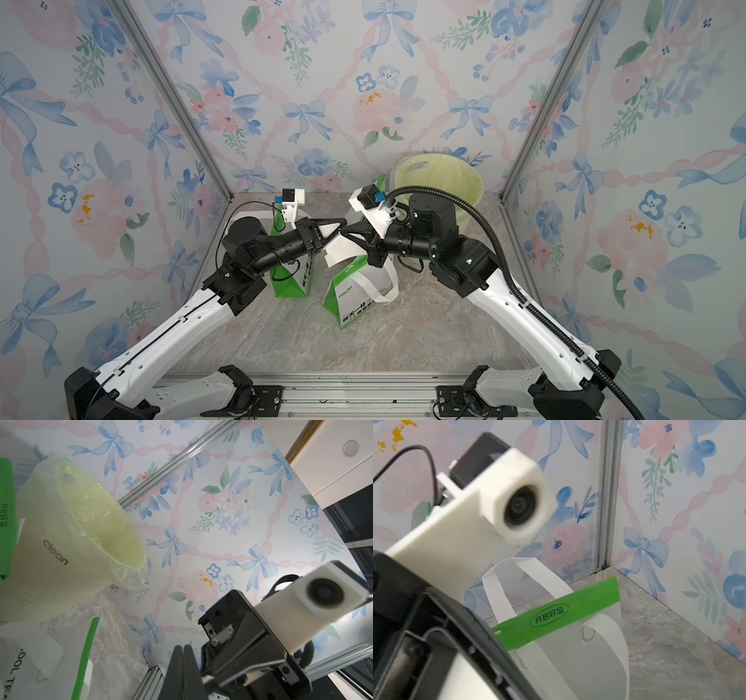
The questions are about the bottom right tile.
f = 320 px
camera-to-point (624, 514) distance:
0.85 metres.
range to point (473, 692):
0.11 metres.
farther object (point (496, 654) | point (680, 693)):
Point (680, 693).
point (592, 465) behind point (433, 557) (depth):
0.66 metres.
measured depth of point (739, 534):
0.62 metres.
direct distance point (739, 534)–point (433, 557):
0.60 metres.
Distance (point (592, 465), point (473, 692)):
0.74 metres.
